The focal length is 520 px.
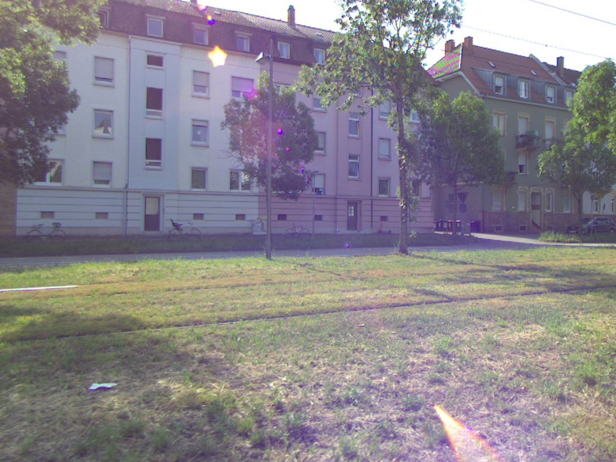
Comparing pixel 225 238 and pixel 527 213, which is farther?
pixel 527 213

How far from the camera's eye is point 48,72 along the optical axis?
843 inches

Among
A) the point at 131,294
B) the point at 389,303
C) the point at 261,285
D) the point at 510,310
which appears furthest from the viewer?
the point at 261,285

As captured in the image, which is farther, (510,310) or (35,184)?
(35,184)

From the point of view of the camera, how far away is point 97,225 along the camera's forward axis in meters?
32.2

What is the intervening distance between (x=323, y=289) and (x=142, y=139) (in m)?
27.5

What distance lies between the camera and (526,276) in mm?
10122

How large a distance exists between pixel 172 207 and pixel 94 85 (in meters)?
8.54

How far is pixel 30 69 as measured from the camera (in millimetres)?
20623

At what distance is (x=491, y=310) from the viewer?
22.4 feet

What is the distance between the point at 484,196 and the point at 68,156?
34.2 meters

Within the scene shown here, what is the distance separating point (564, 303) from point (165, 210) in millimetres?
29513

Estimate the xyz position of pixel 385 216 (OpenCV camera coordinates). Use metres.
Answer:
(6.30, -1.15, 42.04)

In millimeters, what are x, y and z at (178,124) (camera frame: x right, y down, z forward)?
(-8530, -6745, 34297)

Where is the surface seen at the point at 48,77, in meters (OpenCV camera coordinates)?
(-10.30, -5.87, 20.81)

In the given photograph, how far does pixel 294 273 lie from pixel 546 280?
496 centimetres

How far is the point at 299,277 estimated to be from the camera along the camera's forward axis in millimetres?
10158

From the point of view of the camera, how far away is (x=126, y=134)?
3265 centimetres

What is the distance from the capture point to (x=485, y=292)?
8457 millimetres

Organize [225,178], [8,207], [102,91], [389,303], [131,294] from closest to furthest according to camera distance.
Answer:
[389,303], [131,294], [8,207], [102,91], [225,178]

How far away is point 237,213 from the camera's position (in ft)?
120

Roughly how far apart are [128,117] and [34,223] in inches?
319

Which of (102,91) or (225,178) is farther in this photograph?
(225,178)
